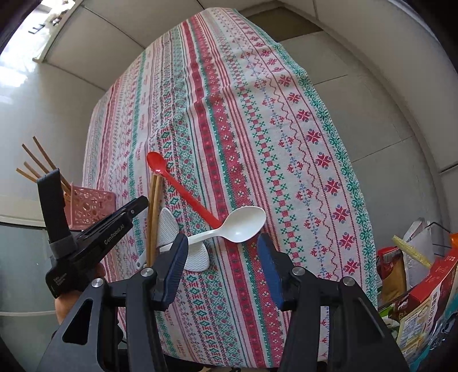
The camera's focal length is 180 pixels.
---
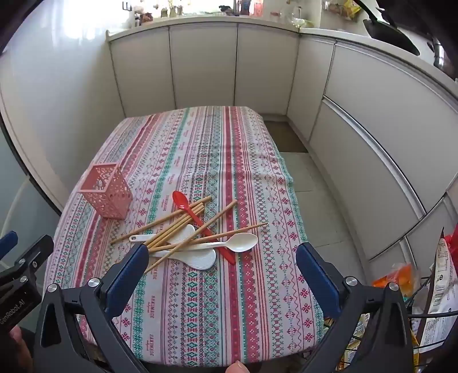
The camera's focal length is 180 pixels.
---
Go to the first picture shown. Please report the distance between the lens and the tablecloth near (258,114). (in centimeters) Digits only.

19.5

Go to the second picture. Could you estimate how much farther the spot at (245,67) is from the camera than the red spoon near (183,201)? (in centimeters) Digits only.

53.1

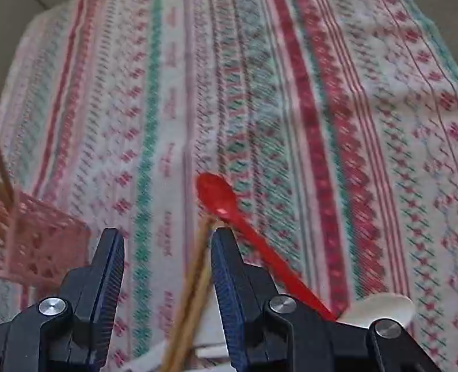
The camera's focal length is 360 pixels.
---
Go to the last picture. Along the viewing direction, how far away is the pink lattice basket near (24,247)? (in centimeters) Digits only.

24.2

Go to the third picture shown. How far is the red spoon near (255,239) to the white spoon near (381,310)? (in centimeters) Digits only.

11.1

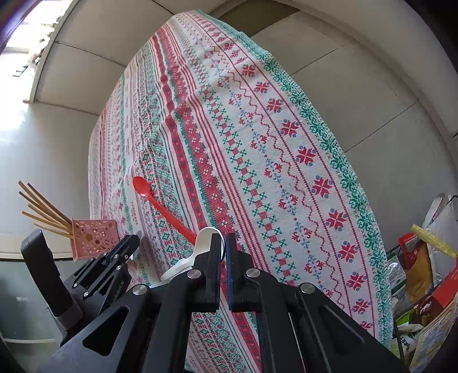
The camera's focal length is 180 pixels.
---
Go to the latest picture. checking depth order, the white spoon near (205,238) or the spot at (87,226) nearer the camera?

white spoon near (205,238)

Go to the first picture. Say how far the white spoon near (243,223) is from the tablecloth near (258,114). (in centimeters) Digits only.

12.9

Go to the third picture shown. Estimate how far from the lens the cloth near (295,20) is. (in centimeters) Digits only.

34.4

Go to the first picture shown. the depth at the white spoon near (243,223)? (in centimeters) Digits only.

17.9

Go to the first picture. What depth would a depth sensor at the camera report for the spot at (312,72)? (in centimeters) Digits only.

46.4

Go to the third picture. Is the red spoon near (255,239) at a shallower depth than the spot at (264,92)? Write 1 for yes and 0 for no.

1

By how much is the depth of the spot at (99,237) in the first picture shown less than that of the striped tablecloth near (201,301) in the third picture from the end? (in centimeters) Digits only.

10.8

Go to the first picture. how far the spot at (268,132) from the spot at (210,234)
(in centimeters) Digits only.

13.3

